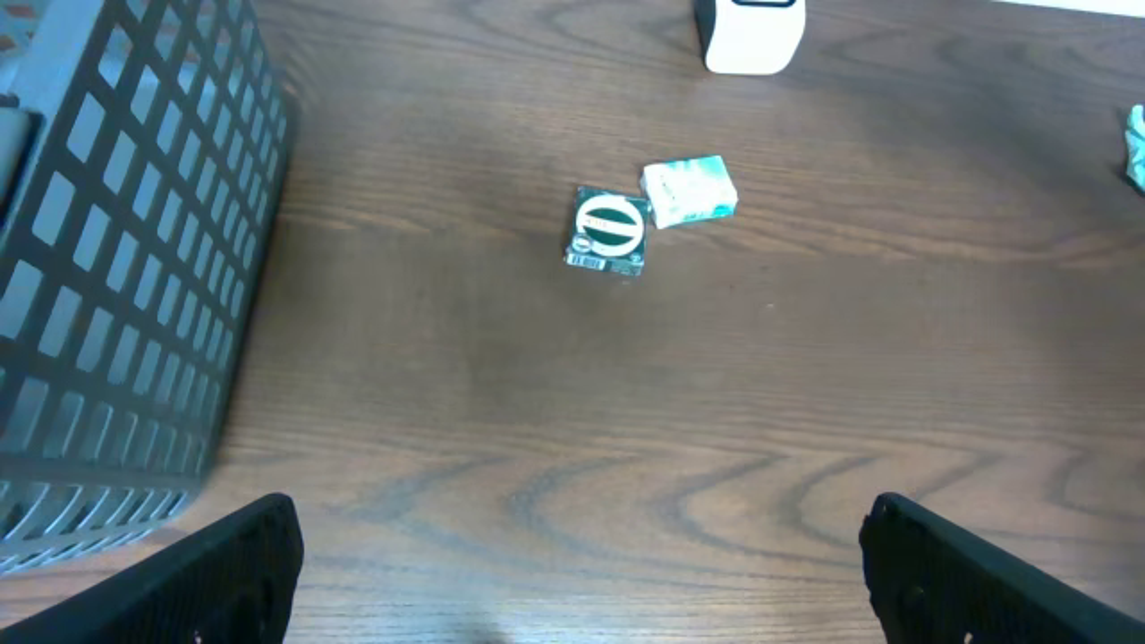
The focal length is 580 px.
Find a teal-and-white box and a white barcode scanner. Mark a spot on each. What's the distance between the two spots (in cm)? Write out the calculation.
Teal-and-white box: pixel (689, 188), depth ≈ 49.3 cm
White barcode scanner: pixel (748, 27), depth ≈ 53.7 cm
Difference in the image plane ≈ 17.3 cm
Depth difference = 53.7 - 49.3 = 4.4 cm
Total distance = √(difference in the image plane² + depth difference²) = √(17.3² + 4.4²) = 17.9 cm
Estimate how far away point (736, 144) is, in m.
0.55
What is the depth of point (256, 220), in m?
0.41
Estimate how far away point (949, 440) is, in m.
0.48
